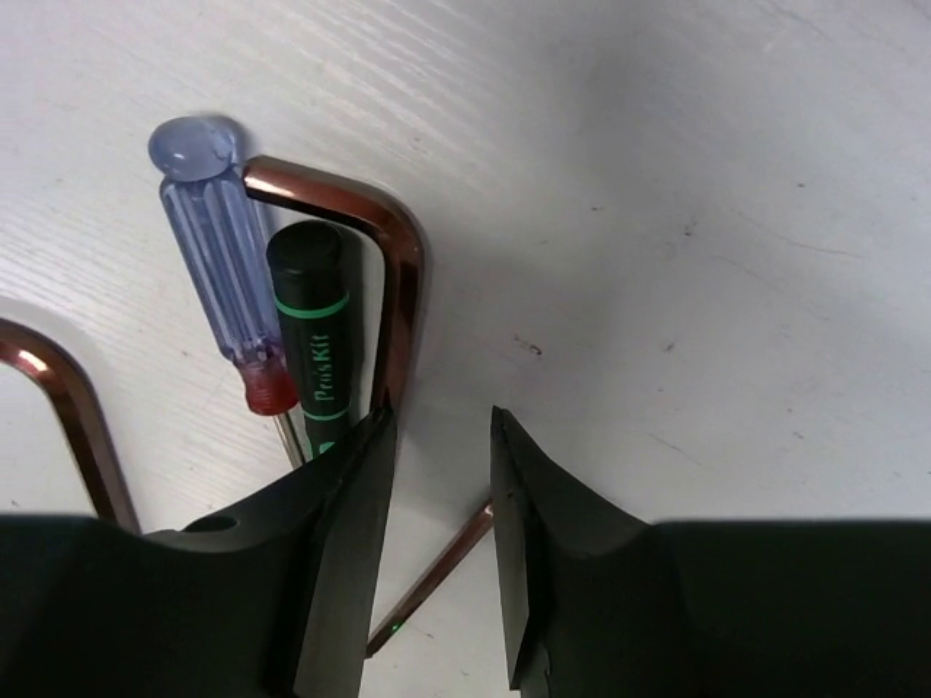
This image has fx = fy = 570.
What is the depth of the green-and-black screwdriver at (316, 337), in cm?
13.0
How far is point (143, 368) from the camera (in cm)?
16.7
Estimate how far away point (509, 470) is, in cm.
10.2
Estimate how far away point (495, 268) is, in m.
0.123
